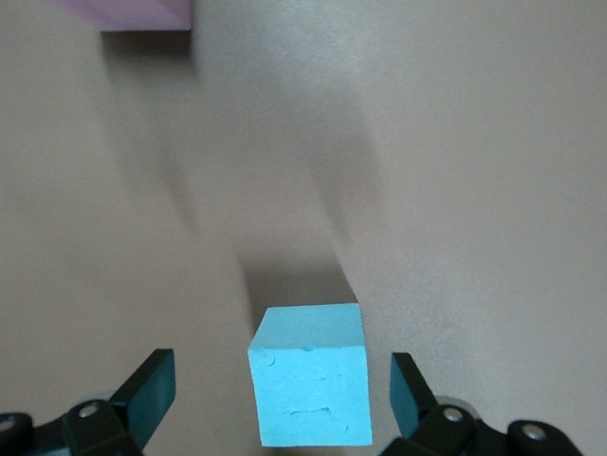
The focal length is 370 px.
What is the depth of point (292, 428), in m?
0.198
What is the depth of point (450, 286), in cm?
23.4
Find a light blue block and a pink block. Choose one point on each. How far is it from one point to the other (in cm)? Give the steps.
Light blue block: pixel (306, 351), depth ≈ 18.9 cm
Pink block: pixel (108, 14), depth ≈ 19.7 cm
Difference in the image plane ≈ 20.8 cm
Depth difference = 19.7 - 18.9 = 0.8 cm
Distance = √(difference in the image plane² + depth difference²) = √(20.8² + 0.8²) = 20.8 cm
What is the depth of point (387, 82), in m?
0.214
